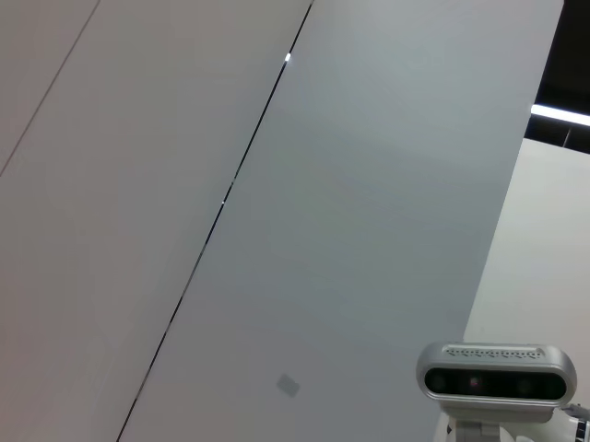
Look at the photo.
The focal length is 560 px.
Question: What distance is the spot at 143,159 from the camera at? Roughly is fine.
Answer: 25 in

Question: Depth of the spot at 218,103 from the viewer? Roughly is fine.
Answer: 30 in

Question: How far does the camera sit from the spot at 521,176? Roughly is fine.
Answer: 95 in

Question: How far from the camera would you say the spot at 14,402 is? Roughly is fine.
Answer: 22 in

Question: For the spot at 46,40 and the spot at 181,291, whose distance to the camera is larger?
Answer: the spot at 181,291

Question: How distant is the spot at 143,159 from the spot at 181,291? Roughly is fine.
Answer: 10 in

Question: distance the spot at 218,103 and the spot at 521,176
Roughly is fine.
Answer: 77 in

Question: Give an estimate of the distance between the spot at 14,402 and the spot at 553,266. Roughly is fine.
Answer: 85 in

